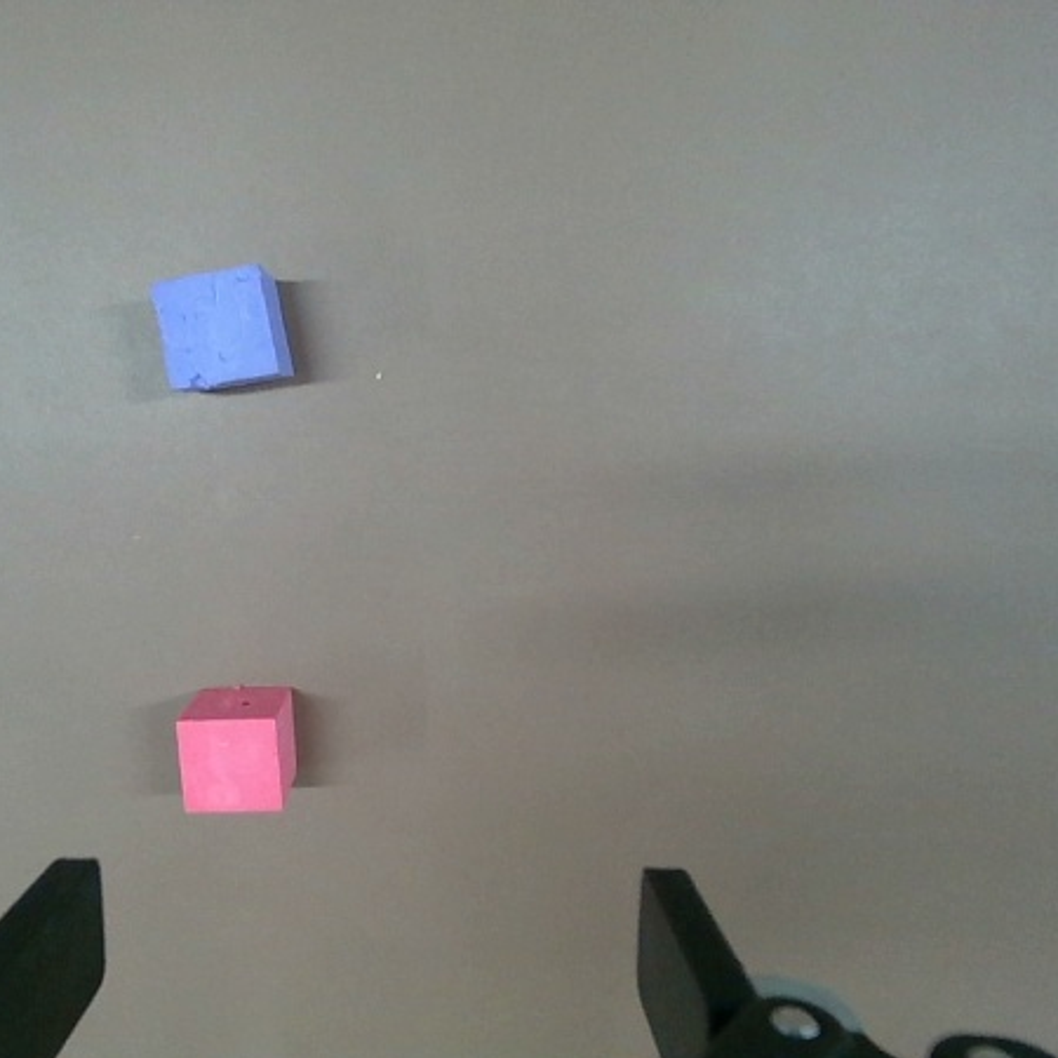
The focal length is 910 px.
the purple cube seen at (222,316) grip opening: 0.065 m
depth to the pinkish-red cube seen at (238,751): 0.541 m
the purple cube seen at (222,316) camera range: 0.495 m
